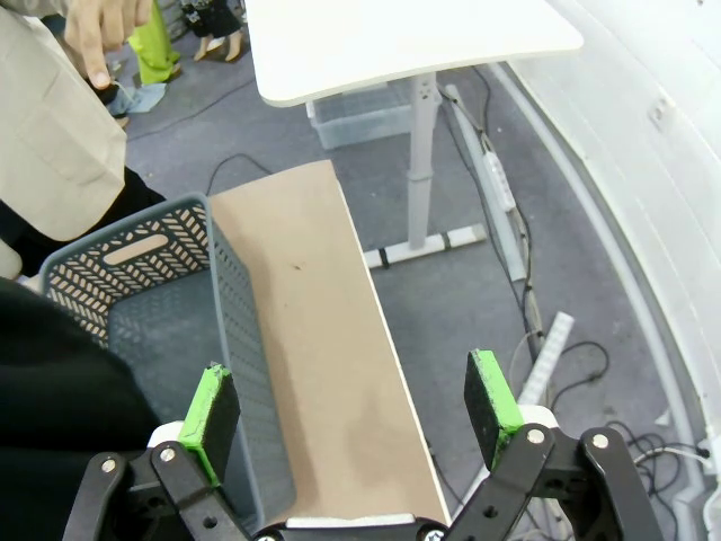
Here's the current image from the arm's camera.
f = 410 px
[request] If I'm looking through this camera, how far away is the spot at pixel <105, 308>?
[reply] 44.8 centimeters.
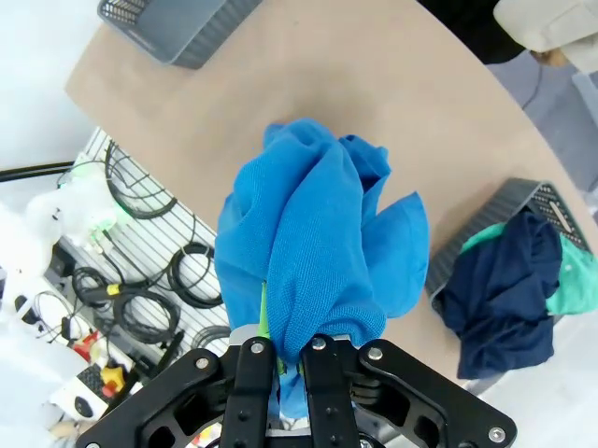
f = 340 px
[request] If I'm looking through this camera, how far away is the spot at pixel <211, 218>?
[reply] 65.5 centimeters.
